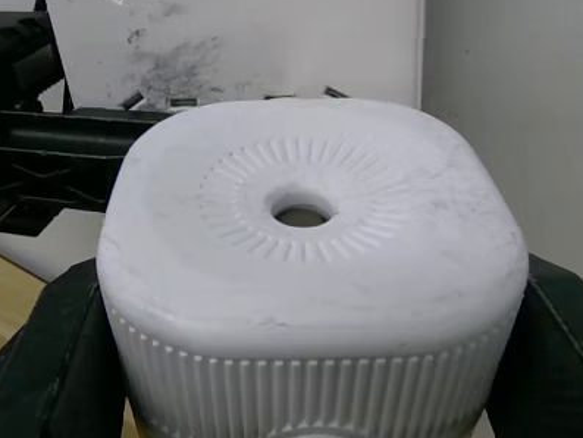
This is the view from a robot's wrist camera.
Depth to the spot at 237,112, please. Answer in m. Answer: 0.101 m
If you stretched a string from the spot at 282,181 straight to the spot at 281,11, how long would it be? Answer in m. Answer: 0.047 m
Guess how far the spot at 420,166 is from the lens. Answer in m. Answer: 0.088 m
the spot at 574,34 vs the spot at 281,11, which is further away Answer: The spot at 574,34
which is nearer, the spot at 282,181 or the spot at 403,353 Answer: The spot at 403,353
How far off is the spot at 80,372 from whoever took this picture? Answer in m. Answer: 0.068 m
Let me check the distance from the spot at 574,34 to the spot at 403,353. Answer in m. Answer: 0.132 m
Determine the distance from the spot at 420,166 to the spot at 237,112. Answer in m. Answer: 0.033 m
